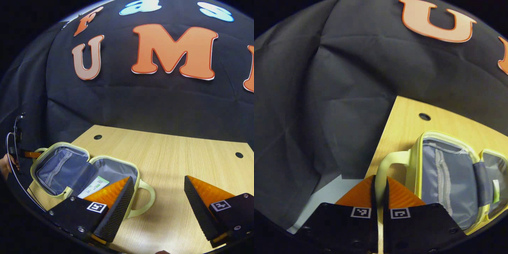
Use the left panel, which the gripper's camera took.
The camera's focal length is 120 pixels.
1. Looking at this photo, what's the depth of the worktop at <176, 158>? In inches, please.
18.0 in
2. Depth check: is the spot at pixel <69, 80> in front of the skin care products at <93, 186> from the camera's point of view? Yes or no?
no
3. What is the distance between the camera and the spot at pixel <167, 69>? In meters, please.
0.400 m
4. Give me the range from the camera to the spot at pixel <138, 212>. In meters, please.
0.262 m
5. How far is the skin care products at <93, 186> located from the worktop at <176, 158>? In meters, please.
0.379 m
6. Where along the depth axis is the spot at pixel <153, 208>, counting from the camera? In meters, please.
0.269 m
